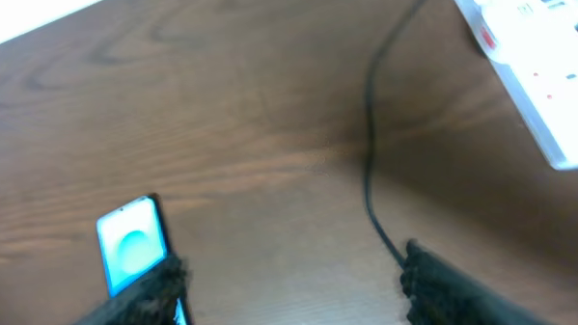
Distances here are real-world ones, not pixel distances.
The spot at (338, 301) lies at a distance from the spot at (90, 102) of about 39 centimeters.
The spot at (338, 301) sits 28 centimeters from the camera.
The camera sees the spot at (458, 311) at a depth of 6 centimeters.
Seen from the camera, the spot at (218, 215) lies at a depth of 32 centimeters.
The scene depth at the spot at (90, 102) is 41 centimeters.
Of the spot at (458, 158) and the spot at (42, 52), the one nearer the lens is the spot at (458, 158).
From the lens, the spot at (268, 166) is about 33 centimeters away.
